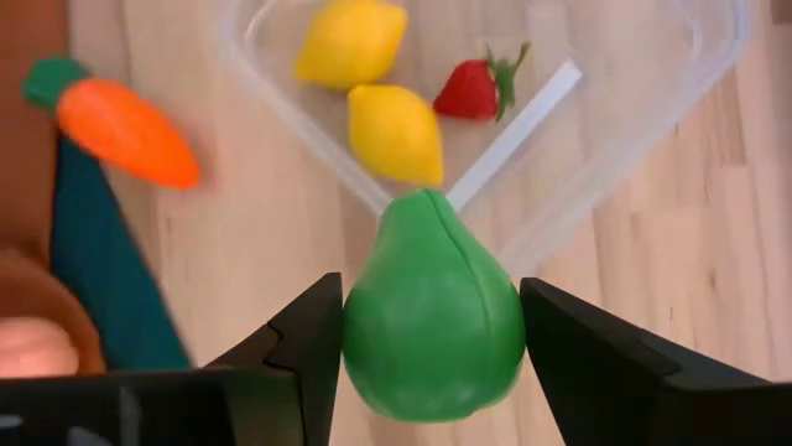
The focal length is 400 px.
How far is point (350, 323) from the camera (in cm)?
9.9
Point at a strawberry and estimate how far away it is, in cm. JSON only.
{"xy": [473, 91], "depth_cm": 20.7}
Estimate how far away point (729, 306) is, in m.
0.23
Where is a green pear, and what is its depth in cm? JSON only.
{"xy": [431, 304], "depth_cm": 9.5}
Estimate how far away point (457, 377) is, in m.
0.09
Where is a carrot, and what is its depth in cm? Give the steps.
Location: (124, 126)
Edge pixels: (97, 158), (132, 89)
Span in pixels = sqrt((132 - 97)^2 + (158 - 89)^2) = 77 px
Physical span ≈ 3.9 cm
Distance from the camera = focal length * physical span / span in pixels = 400 * 3.9 / 77 = 20.3 cm
